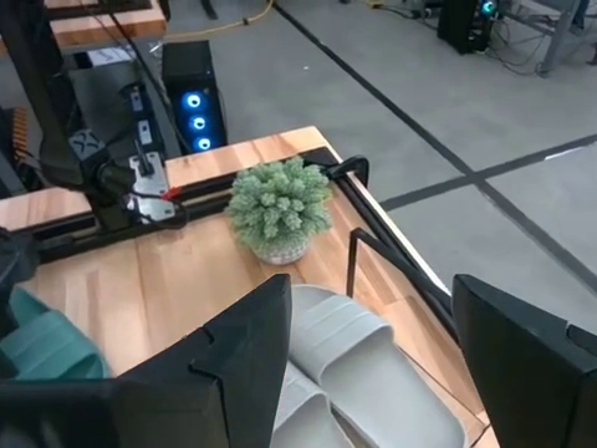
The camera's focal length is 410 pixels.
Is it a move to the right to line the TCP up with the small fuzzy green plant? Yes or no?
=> No.
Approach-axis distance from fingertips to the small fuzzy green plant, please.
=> 40.1 centimeters.
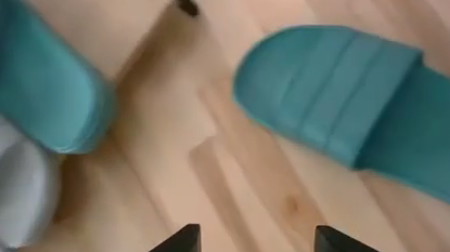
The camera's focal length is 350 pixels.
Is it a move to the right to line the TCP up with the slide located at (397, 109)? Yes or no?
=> Yes.
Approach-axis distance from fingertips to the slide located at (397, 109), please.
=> 17.9 centimeters.
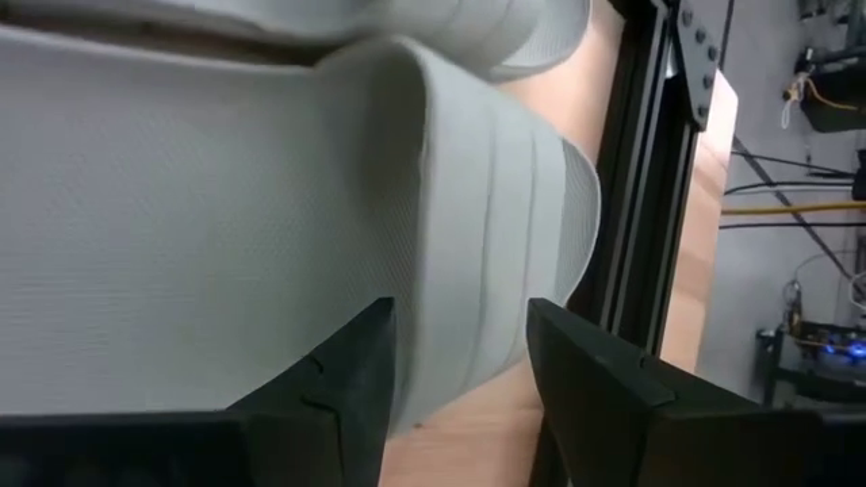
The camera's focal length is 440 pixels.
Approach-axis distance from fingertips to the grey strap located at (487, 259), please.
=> 1.9 centimeters.
